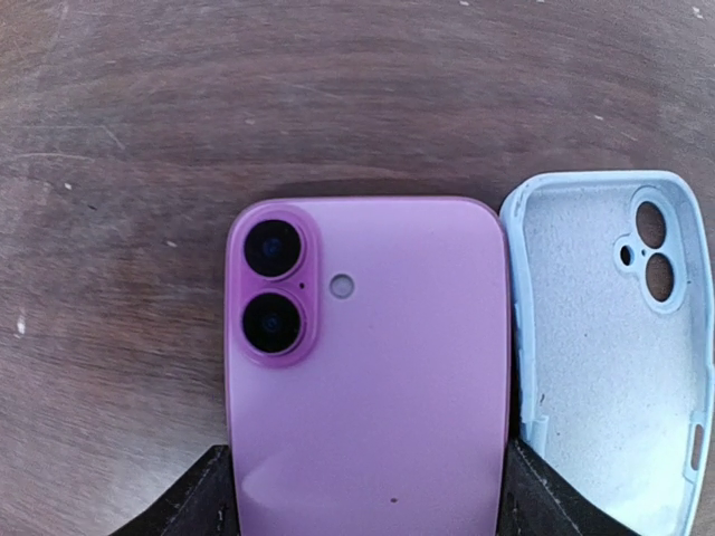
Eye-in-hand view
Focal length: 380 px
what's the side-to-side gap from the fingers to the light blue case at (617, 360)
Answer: right: 7.7 cm
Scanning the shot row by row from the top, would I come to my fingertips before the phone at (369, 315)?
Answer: no
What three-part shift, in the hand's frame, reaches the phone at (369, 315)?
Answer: left: 0.0 cm, up: 4.2 cm, forward: 1.1 cm
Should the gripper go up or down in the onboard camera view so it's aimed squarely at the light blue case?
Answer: up
